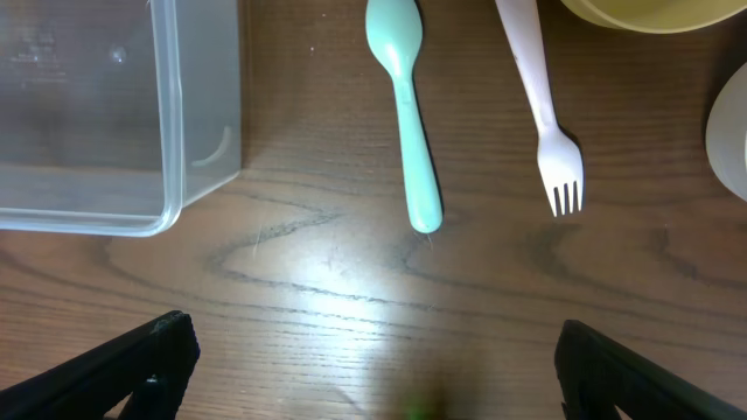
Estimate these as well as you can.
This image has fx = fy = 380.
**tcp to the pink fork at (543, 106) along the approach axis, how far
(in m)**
Around 0.166 metres to go.

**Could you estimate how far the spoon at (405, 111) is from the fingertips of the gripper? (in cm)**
17.8 centimetres in a straight line.

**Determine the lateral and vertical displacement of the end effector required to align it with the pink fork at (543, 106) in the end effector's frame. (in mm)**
Shift 105 millimetres right and 32 millimetres up.

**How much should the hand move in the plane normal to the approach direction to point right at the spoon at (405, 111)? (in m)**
Shift 0.022 metres right and 0.027 metres up.

